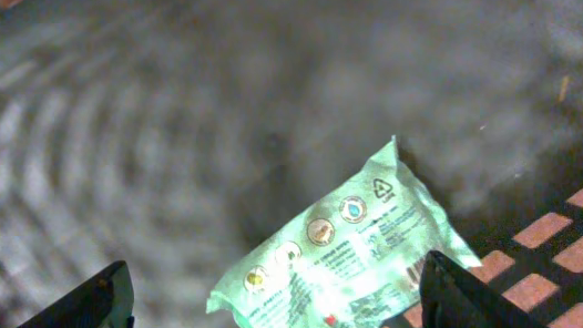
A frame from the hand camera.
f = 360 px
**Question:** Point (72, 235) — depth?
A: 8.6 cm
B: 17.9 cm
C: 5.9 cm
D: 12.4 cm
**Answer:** B

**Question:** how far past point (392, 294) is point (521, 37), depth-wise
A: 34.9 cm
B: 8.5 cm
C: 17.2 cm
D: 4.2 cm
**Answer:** D

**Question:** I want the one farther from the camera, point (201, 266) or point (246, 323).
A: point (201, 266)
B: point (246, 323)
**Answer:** A

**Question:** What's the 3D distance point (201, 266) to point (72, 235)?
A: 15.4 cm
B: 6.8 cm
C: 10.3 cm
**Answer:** B

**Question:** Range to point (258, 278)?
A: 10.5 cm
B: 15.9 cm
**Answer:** B

